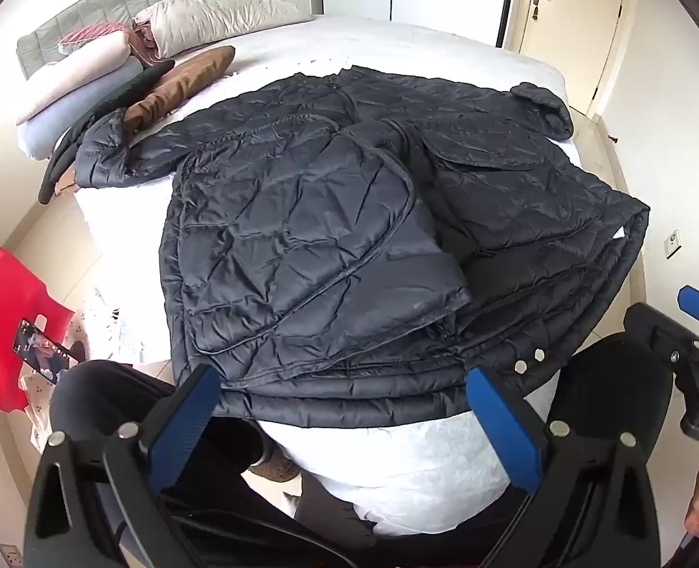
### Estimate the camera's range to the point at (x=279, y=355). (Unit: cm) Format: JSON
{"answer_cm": 19.2}

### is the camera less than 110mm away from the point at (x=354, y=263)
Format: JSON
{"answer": false}

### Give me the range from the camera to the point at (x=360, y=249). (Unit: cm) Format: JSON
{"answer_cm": 18.5}

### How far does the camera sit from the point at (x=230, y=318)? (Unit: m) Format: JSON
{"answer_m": 0.209}

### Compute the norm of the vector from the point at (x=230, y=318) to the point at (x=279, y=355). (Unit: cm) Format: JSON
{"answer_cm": 5.1}

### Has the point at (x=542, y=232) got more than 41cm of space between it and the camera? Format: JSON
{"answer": false}

